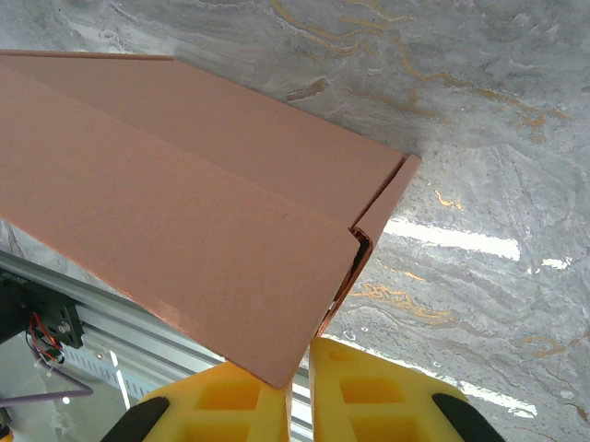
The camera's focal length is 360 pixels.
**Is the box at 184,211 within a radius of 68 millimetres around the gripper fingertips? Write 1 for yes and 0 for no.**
1

